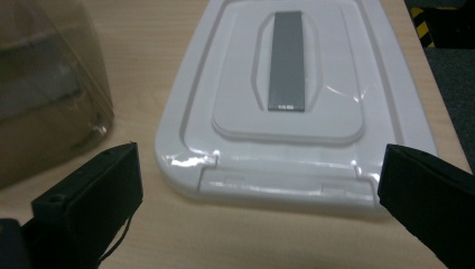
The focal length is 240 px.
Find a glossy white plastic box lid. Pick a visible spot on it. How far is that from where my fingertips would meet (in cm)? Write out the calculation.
Where the fingertips would meet: pixel (256, 148), depth ≈ 11.2 cm
Glossy white plastic box lid: pixel (243, 154), depth ≈ 15.2 cm
Ahead = object depth − fingertip depth = 15.2 − 11.2 = 4.0 cm
Right of the fingertips ≈ -0.5 cm
Down from the fingertips ≈ 0.6 cm
Straight-line distance = √(ahead² + right² + down²) = √(4.0² + (-0.5)² + 0.6²) = 4.1 cm
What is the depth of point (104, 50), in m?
0.244
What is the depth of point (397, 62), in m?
0.179
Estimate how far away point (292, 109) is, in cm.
16.2
